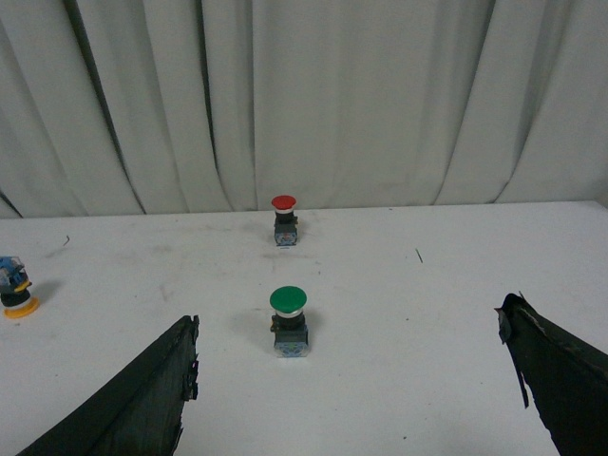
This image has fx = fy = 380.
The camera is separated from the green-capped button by 15.2in.
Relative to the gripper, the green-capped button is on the left.
